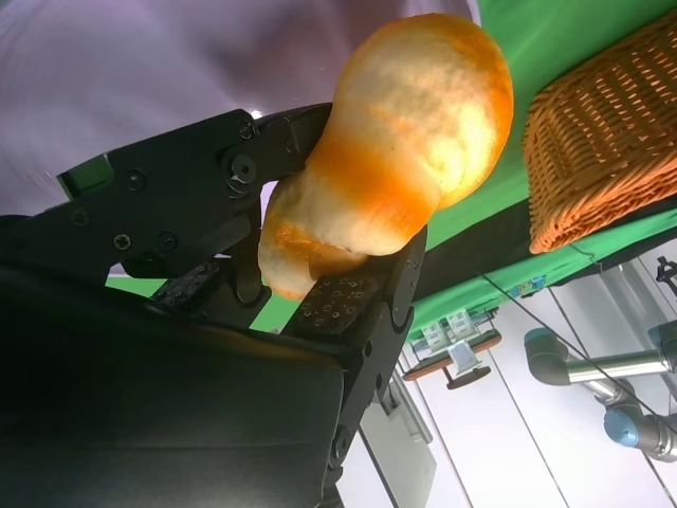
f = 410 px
How far from the camera would you say the plate at (160, 64) is? [cm] -> 12.9 centimetres
How far is the spot at pixel (431, 411) from me, looking through this camera? [cm] -> 187.1 centimetres
Let me know the depth of the spot at pixel (313, 30). [cm] -> 14.3 centimetres
What depth does the camera see the spot at pixel (310, 74) at? [cm] -> 16.2 centimetres
What distance separates the spot at pixel (156, 23) from the camera? [cm] -> 11.6 centimetres
